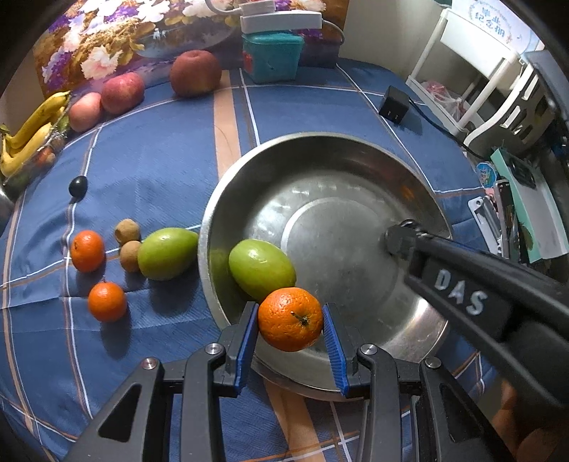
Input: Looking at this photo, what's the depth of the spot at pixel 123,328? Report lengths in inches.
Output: The spot at pixel 123,328 sits about 5.6 in away.
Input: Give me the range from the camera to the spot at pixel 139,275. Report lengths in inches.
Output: 6.3 in or so.
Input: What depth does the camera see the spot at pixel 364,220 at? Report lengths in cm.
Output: It's roughly 20.6 cm from the lens.
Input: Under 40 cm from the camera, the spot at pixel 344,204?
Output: Yes
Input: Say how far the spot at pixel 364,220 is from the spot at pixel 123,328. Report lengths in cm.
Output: About 24.9 cm, straight-line.
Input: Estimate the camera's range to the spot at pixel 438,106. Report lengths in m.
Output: The spot at pixel 438,106 sits about 0.346 m away.
